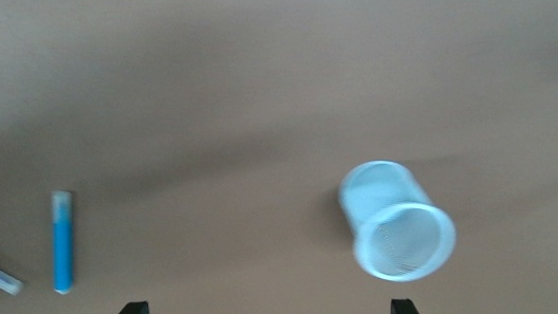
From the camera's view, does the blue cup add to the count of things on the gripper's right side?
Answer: Yes
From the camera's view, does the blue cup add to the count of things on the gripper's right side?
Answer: Yes
